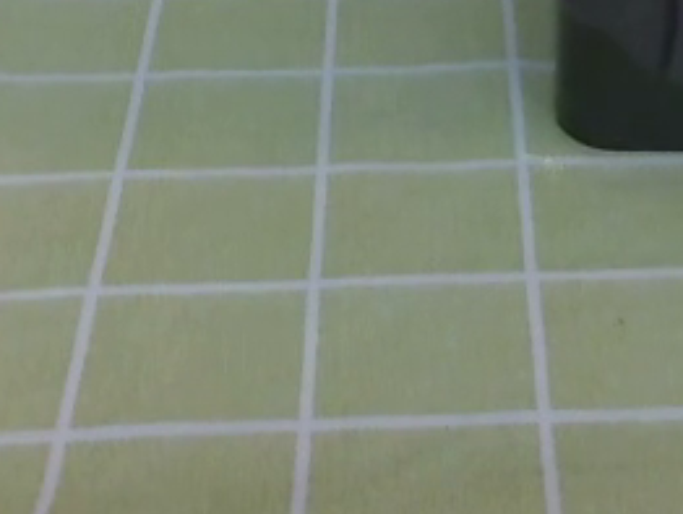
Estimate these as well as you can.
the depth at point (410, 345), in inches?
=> It's 13.9in away.
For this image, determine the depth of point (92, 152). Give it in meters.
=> Looks like 0.413m.
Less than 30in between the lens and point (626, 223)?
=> yes
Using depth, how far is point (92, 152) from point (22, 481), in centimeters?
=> About 10.7cm, straight-line.
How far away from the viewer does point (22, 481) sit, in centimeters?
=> 33.4cm from the camera.
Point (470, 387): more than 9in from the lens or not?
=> yes
